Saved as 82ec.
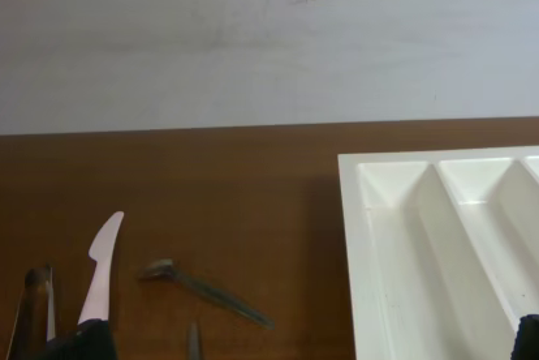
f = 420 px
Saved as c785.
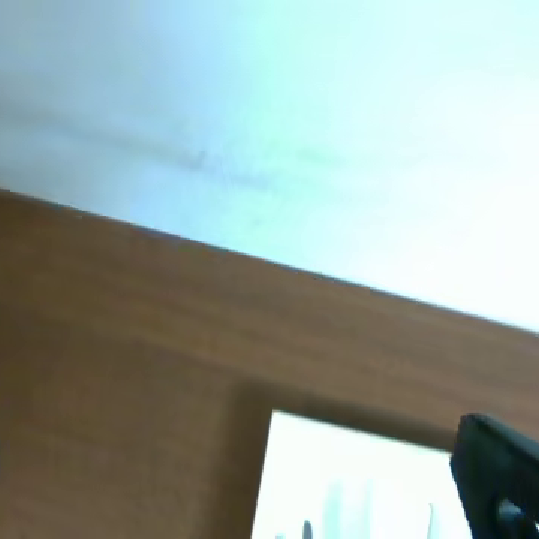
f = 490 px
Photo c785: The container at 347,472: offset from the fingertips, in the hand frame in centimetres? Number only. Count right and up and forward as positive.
[11.0, -29.1, 24.8]
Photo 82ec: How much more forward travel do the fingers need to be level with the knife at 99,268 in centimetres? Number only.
22.8
